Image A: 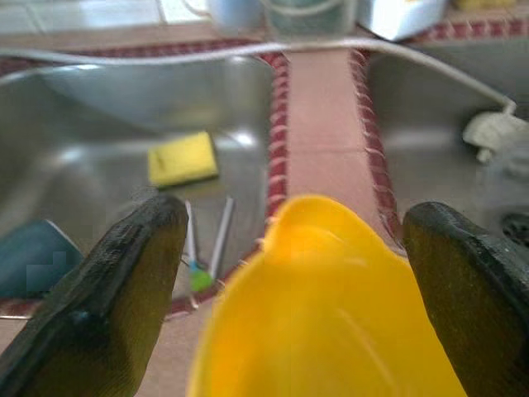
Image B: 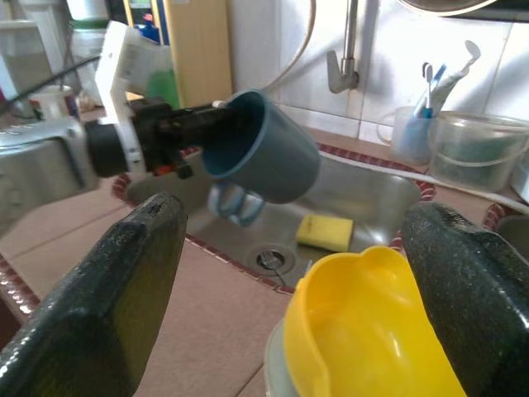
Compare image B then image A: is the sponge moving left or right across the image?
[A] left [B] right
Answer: [A] left
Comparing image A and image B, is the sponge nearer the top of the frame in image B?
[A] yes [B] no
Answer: [B] no
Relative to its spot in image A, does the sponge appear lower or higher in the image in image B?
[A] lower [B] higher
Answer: [A] lower
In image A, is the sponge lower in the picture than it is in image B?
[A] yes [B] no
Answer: [B] no
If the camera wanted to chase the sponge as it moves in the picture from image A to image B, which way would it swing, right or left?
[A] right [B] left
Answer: [A] right
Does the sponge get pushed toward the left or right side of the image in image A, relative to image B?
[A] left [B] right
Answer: [A] left
